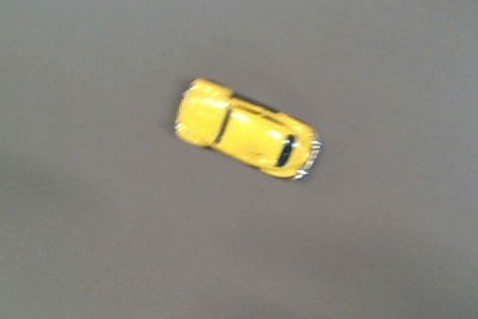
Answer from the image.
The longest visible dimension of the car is 0.109 m.
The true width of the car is 0.045 m.
